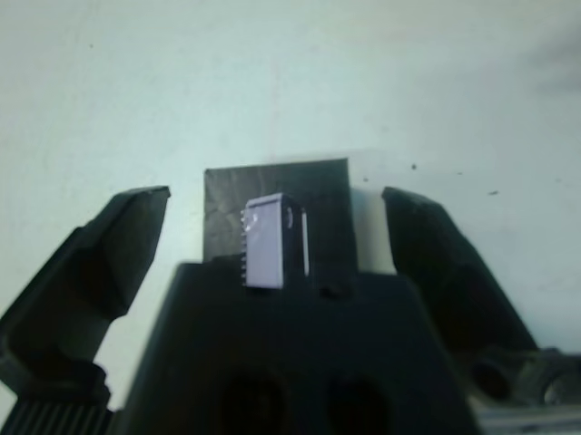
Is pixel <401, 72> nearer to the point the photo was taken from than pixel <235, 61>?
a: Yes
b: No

a: Yes

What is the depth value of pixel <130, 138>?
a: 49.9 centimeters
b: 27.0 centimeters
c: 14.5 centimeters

c: 14.5 centimeters

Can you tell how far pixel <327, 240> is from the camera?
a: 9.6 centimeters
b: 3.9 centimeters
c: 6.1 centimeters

a: 9.6 centimeters

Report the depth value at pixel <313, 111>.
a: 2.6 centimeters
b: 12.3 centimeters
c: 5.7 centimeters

b: 12.3 centimeters

